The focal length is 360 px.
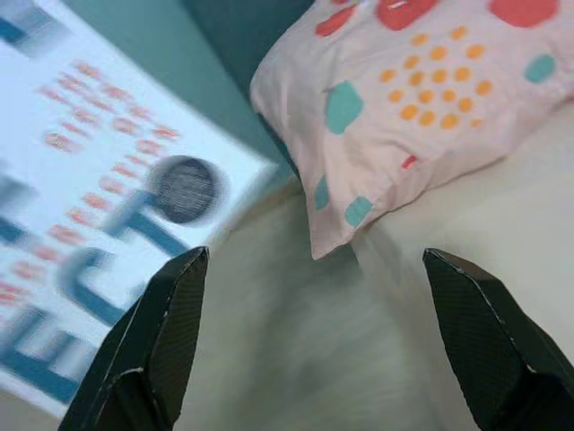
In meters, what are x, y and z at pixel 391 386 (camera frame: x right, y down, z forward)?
(0.221, 0.371, 0.775)

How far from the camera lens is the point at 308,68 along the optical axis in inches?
17.80

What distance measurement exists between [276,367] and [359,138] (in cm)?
62.8

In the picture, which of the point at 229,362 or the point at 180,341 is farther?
the point at 229,362

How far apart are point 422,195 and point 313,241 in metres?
0.129

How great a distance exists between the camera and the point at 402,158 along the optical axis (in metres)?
0.361

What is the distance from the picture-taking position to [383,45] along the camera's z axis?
393mm

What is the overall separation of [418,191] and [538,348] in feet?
1.048

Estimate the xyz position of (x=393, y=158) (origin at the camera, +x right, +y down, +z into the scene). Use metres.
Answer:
(0.105, -0.052, 0.363)

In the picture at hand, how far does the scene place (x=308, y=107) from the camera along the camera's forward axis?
1.433ft

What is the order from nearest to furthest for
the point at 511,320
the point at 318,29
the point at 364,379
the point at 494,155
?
the point at 511,320, the point at 494,155, the point at 318,29, the point at 364,379

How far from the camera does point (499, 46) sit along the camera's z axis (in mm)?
352

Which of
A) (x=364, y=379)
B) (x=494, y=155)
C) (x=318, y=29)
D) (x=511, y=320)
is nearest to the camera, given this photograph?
(x=511, y=320)

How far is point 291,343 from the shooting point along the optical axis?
83.9cm

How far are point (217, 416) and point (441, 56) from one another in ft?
2.685

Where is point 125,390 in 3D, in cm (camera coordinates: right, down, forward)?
(-2.9, 3.2, 6.6)

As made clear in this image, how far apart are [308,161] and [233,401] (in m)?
0.628

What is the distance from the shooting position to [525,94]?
0.357 metres

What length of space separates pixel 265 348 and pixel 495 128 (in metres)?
0.681

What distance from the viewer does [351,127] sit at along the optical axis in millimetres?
384

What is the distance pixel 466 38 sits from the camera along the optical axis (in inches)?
14.18

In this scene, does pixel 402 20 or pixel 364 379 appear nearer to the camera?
pixel 402 20

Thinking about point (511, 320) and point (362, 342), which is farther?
point (362, 342)
